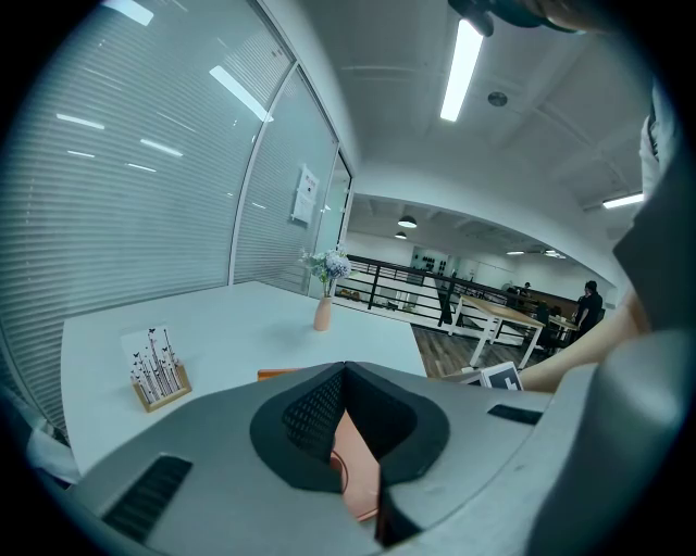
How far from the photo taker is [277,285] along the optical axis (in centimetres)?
136.3

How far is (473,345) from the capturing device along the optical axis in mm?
2307

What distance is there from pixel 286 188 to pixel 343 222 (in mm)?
1738

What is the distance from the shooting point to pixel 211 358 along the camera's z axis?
1.010ft

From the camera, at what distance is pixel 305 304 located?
836 millimetres

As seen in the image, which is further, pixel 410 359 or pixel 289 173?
pixel 289 173

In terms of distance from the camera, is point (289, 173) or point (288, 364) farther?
point (289, 173)

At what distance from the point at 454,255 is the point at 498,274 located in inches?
59.06

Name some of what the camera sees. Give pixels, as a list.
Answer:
- orange lid (356, 480)

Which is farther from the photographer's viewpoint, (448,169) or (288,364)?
(448,169)

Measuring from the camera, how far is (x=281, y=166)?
1008 millimetres

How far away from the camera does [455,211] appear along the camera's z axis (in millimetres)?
2456

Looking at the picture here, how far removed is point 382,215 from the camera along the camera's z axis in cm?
416.1

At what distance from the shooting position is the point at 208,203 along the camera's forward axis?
0.60 meters

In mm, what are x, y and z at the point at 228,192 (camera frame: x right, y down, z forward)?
(-635, -449, 692)

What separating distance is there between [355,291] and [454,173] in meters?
3.03

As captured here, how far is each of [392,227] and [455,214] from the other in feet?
5.83

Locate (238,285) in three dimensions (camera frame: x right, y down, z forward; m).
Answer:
(-0.672, 0.045, 0.885)
